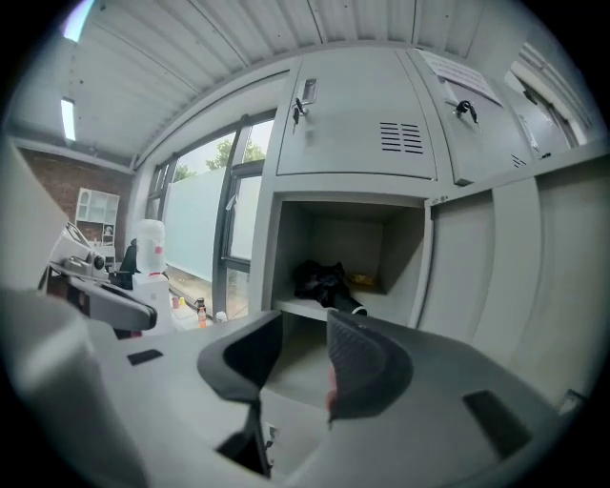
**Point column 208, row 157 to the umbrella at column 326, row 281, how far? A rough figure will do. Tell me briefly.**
79 in or so.

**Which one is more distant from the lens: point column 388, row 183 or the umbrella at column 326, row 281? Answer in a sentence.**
The umbrella at column 326, row 281 is more distant.

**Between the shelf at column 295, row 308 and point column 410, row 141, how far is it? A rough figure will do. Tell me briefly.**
~14 in

